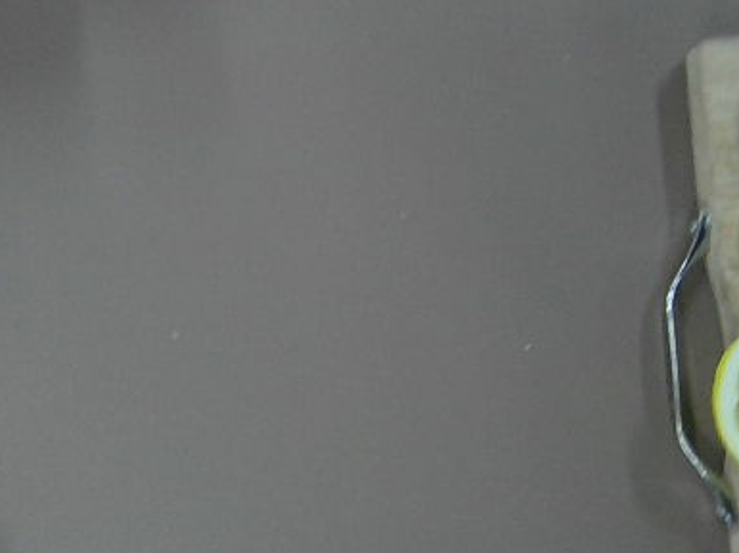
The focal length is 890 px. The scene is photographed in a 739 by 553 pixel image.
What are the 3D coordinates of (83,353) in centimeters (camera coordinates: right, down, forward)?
(-11.4, 3.1, 35.0)

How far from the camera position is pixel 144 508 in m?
0.346

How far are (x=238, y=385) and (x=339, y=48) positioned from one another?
0.461 feet

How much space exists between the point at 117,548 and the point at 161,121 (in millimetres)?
170

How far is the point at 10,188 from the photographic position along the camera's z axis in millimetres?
354

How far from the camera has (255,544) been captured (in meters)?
0.345

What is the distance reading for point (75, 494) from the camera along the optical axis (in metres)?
0.347

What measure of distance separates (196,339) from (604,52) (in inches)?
7.76

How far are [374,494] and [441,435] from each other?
3.4 cm

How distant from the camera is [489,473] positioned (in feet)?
1.137

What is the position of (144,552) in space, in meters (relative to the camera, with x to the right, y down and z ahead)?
(-0.088, 0.107, 0.346)

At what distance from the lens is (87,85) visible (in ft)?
1.168

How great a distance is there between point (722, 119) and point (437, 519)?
0.184 meters

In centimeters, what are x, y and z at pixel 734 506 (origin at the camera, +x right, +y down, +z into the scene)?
(13.1, 8.2, 33.1)

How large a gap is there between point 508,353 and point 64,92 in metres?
0.207

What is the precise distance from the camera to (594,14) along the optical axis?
356mm

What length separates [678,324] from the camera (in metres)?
0.349

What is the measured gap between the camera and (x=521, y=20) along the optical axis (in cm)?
35.6
